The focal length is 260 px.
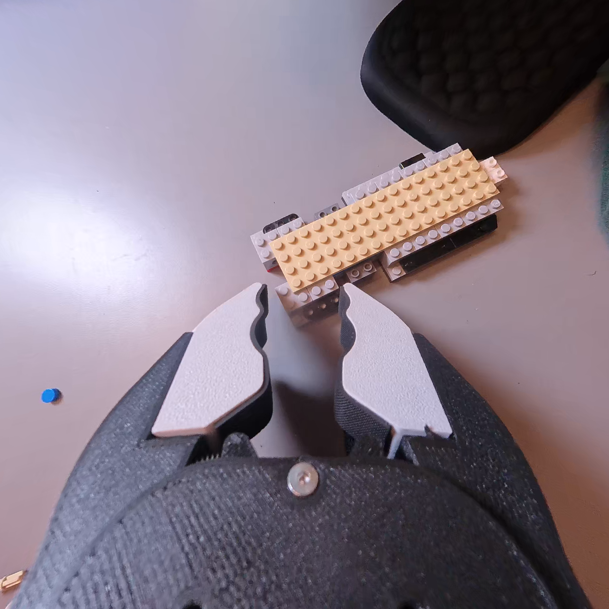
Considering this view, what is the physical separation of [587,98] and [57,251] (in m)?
0.371

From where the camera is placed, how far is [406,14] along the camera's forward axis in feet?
0.559

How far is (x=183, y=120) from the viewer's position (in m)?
0.185

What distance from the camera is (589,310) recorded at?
14.7cm

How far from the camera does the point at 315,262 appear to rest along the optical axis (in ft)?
0.460

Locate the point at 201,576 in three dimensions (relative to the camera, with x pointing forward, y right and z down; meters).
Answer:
(0.039, -0.016, 0.041)

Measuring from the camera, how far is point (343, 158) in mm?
174

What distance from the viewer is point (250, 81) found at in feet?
0.621

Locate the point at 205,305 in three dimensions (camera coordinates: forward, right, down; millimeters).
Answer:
(159, -61, 1)

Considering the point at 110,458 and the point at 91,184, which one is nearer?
the point at 110,458

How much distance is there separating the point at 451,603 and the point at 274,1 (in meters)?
0.331

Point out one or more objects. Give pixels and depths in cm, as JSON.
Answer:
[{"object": "tan-topped brick assembly", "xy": [379, 227], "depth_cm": 14.1}]

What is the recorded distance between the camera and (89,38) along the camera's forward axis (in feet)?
0.668

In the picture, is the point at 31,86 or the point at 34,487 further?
the point at 31,86

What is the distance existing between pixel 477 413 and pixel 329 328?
3.63 inches

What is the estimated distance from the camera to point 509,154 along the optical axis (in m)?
0.169

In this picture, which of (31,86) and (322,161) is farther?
(31,86)

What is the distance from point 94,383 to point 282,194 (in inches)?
6.46
